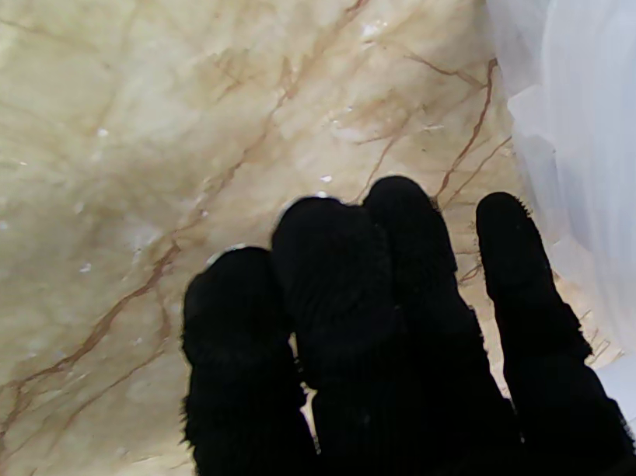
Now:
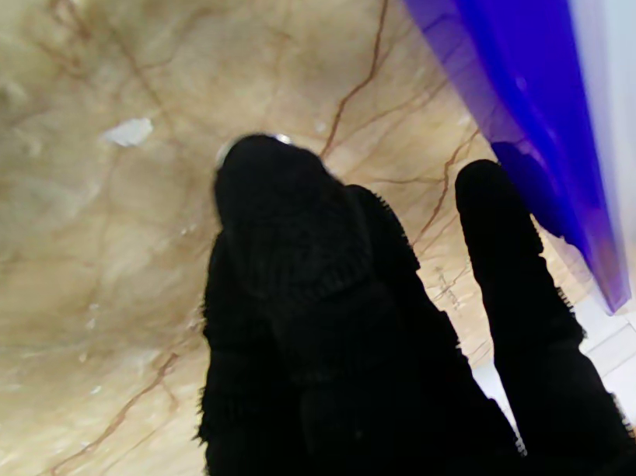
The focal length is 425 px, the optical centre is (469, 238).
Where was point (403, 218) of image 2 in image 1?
[440, 129]
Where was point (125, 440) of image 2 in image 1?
[105, 368]
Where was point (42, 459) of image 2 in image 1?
[11, 361]
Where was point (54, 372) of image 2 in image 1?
[46, 221]
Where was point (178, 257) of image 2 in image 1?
[198, 92]
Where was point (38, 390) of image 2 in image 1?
[25, 245]
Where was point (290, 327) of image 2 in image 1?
on the gripper
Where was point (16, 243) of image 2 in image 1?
[41, 8]
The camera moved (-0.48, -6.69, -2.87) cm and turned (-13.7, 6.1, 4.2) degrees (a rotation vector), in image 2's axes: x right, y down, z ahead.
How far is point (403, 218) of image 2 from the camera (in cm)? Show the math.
In image 1: (440, 129)
Lens distortion: small
Without the rotation = (440, 129) rotated by (13.7, -6.1, -4.2) degrees = (376, 13)
Disparity in y = 13 - 218 = -205 px
Pixels from centre = 13 - 238 = -225 px
Depth = (focal length * move down - pixels from centre * move ahead) / disparity = (425 * (-6.69) - (-225) * (-2.87)) / (-205) = (-2843.25 - 645.75) / (-205) = -3489 / (-205) = 17.0 cm
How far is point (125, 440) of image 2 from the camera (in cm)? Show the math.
In image 1: (105, 368)
Lens distortion: small
Without the rotation = (105, 368) rotated by (13.7, -6.1, -4.2) degrees = (49, 299)
Disparity in y = 299 - 440 = -141 px
Pixels from centre = 299 - 238 = 61 px
Depth = (focal length * move down - pixels from centre * move ahead) / disparity = (425 * (-6.69) - 61 * (-2.87)) / (-141) = (-2843.25 - (-175.07)) / (-141) = -2668.18 / (-141) = 18.9 cm
